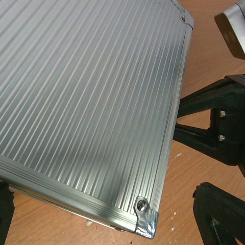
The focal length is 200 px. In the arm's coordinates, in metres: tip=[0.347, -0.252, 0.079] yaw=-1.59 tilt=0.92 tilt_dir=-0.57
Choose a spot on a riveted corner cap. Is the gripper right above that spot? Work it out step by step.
Riveted corner cap: pixel (146, 225)
Going straight down, the gripper lands at: (98, 195)
Error right in the picture ≈ 0.030 m
Error up in the picture ≈ -0.016 m
Picture right, in the arm's axes = (cos(yaw), sin(yaw)) = (cos(-1.59), sin(-1.59)) = (-0.019, -1.000)
Picture up, in the arm's axes = (-sin(yaw), cos(yaw)) = (1.000, -0.019)
Move = error right × picture right + error up × picture up = 0.030 × (-0.019, -1.000) + (-0.016) × (1.000, -0.019) = (-0.017, -0.030) m
Target = tip + move = (0.347, -0.252) + (-0.017, -0.030) = (0.330, -0.282) m
Length of the move = √((-0.017)² + (-0.030)²) = 0.034 m
Lined up (within 0.02 m)? 0.034 ≥ 0.02, so no
